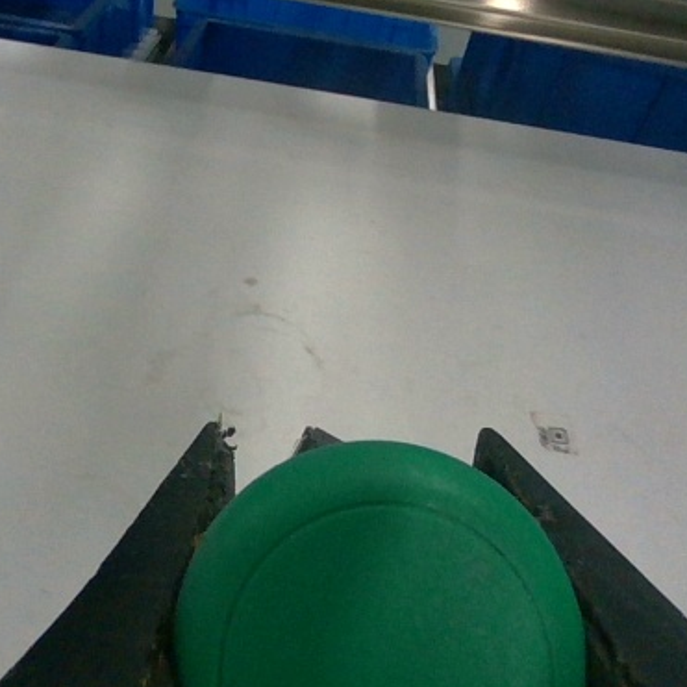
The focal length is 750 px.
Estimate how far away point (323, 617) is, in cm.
6.5
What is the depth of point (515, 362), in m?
0.351
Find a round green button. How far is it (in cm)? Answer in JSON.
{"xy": [371, 574], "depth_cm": 6.6}
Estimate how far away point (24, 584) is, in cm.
26.2
